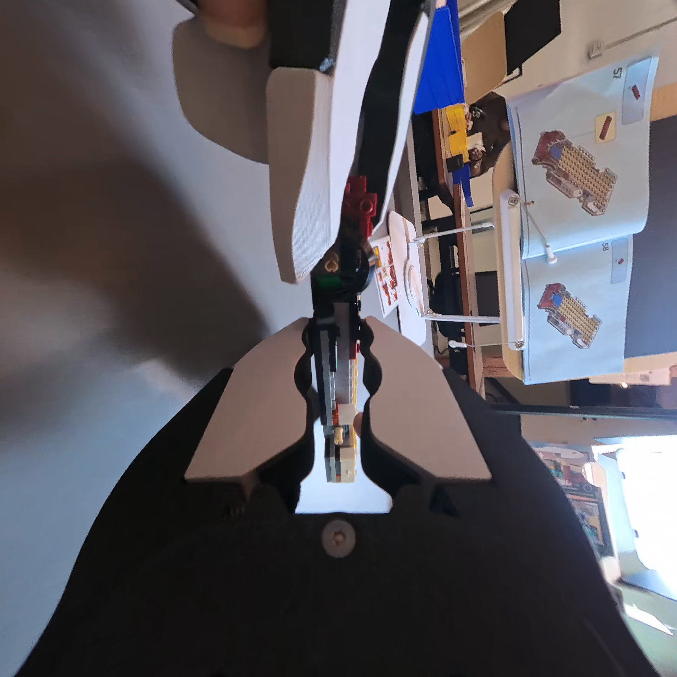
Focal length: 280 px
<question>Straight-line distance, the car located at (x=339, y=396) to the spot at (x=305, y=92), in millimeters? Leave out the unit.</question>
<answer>116</answer>
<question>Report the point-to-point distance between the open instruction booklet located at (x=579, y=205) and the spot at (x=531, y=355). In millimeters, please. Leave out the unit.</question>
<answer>197</answer>
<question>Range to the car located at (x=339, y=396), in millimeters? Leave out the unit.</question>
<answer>143</answer>
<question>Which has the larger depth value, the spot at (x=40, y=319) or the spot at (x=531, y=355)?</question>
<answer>spot at (x=531, y=355)</answer>
